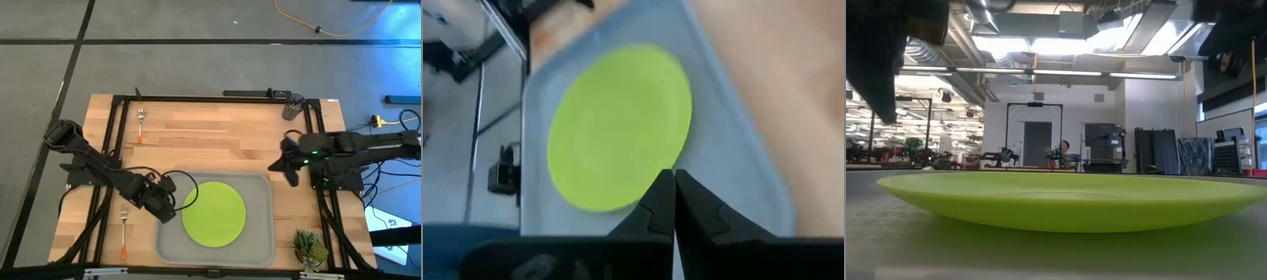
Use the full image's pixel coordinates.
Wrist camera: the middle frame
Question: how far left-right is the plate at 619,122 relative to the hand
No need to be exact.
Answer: 5 cm to the left

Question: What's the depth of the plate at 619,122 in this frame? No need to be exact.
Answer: 37 cm

